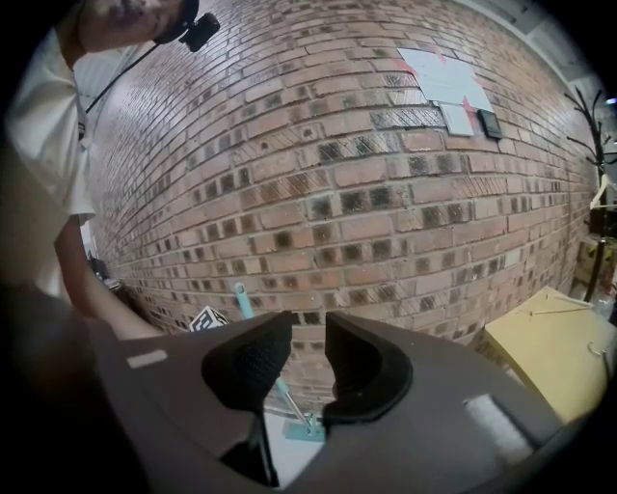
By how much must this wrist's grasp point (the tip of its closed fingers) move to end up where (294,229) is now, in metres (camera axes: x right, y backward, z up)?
(-0.028, -0.243, 0.084)

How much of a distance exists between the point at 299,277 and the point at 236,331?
1.040ft

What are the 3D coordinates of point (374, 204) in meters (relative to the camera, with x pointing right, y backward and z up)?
(0.147, -0.304, 0.085)

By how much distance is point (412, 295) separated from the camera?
12.95 inches

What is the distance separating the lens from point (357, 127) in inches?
10.76

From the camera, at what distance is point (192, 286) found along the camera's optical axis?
0.48 metres

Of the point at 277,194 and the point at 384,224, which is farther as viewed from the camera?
the point at 277,194

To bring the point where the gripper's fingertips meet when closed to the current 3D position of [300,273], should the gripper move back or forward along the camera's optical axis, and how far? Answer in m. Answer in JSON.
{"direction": "forward", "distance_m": 0.265}

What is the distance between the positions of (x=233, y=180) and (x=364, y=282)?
0.44 m

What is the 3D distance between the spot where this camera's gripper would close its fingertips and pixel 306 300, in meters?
0.30

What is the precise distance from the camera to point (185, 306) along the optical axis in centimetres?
52.4

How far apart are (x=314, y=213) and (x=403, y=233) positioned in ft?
0.70

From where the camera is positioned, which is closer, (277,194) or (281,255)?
(277,194)

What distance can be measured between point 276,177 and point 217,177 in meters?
0.19

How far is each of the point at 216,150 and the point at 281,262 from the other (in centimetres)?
38.2

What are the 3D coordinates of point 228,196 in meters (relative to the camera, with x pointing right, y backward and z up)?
(-0.222, -0.366, 0.127)

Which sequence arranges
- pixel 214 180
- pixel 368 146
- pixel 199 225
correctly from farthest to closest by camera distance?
pixel 199 225, pixel 214 180, pixel 368 146

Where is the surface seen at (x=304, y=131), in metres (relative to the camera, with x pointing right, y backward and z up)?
(-0.011, -0.297, 0.261)

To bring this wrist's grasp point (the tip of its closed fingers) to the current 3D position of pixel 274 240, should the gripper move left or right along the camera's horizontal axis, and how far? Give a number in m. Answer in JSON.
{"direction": "left", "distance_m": 0.081}

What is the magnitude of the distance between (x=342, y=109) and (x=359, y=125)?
5.8cm

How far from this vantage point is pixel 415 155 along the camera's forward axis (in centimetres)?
26.0

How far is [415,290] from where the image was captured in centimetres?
32.4

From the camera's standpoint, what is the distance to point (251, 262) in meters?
0.39

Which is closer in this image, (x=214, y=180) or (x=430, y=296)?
(x=430, y=296)

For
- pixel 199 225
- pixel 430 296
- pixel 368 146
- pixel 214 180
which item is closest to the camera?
pixel 368 146

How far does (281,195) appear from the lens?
339mm

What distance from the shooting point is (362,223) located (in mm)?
318
